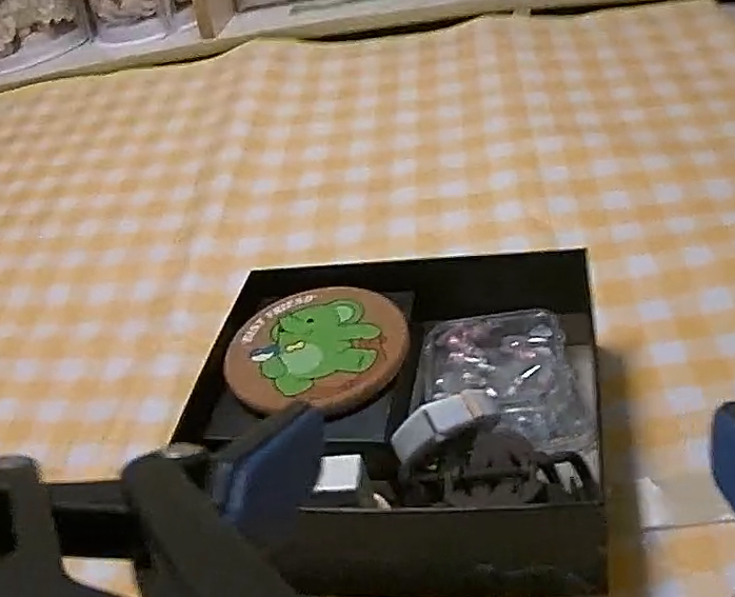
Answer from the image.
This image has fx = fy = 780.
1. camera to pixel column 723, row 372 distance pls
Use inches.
I'd estimate 15.6 in.
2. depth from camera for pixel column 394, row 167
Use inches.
I'd estimate 24.5 in.
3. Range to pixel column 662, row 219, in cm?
Depth: 50.9 cm.
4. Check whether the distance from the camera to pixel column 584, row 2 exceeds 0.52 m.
yes
